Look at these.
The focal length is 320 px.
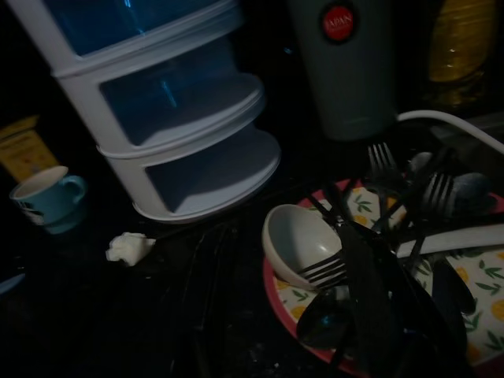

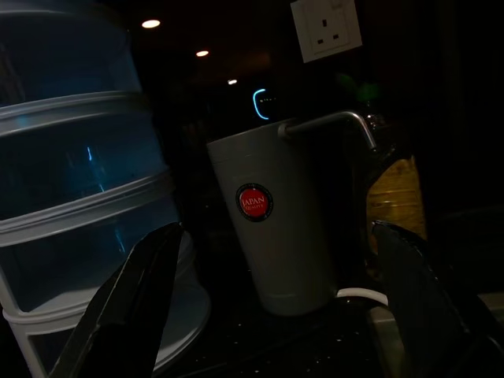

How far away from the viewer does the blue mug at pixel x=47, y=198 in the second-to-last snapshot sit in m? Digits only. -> 0.450
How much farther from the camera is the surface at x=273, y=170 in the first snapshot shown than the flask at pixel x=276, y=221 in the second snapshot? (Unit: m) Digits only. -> 0.080
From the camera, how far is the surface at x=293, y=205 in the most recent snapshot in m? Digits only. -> 0.361
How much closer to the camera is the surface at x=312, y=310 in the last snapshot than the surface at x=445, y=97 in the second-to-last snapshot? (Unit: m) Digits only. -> 0.074
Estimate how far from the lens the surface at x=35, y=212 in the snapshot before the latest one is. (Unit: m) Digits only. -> 0.458
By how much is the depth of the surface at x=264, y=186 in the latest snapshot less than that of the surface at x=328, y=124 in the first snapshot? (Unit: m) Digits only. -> 0.125
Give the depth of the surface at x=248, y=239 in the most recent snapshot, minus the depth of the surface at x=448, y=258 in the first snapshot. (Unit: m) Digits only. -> 0.125
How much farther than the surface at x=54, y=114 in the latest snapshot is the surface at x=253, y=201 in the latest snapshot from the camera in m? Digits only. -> 0.068
